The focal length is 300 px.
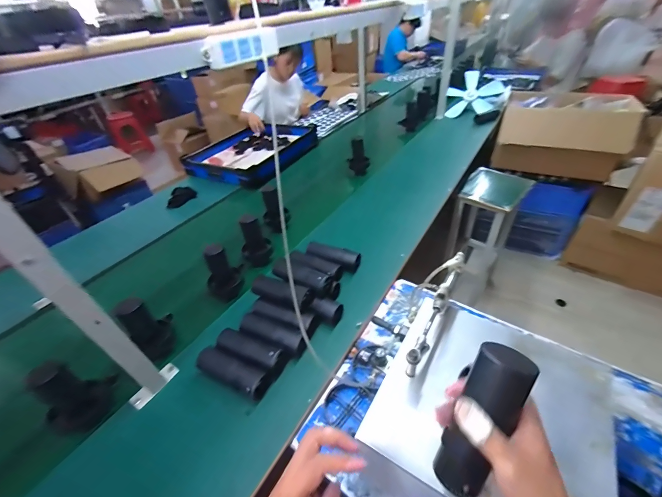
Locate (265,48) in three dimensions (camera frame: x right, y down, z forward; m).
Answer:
(-0.138, -0.421, 0.629)

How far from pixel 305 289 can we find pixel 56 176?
2026 mm

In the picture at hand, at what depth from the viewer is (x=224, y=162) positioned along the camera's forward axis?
1616mm

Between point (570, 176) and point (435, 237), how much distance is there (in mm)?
877

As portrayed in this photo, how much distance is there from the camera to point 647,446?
524mm

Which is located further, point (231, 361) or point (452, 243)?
point (452, 243)

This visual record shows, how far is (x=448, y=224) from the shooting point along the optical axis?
1.422m

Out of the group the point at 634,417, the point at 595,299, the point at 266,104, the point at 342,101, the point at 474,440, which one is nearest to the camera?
the point at 474,440

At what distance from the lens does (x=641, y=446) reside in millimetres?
524

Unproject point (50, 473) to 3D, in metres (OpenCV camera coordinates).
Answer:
(-0.517, 0.414, 0.549)

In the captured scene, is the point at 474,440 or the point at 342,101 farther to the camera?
the point at 342,101

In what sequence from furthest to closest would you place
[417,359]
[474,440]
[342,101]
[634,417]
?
[342,101]
[634,417]
[417,359]
[474,440]

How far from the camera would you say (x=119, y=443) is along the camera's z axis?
605mm

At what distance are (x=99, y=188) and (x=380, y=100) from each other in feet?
7.430

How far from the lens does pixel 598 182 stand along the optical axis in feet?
5.168

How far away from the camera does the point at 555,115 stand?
151.6 centimetres

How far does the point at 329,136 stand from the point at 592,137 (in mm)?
1378

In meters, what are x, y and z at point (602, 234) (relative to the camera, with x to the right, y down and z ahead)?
(1.393, -0.071, 1.531)

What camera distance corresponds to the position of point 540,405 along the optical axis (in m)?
0.443

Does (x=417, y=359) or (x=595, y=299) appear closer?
(x=417, y=359)

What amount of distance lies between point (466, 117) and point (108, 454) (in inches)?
88.95

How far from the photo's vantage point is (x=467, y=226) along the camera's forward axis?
66.89 inches

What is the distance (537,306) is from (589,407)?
4.807ft
